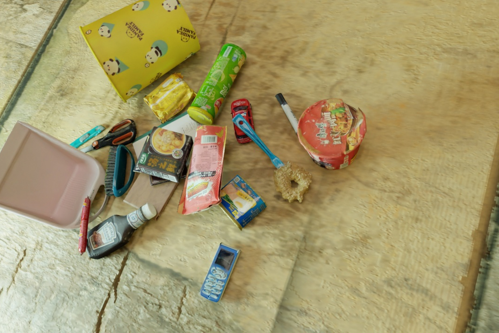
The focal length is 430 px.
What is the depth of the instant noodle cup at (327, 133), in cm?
92.8
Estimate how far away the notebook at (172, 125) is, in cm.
111.5
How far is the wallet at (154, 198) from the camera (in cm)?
107.0
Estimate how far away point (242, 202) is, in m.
0.94
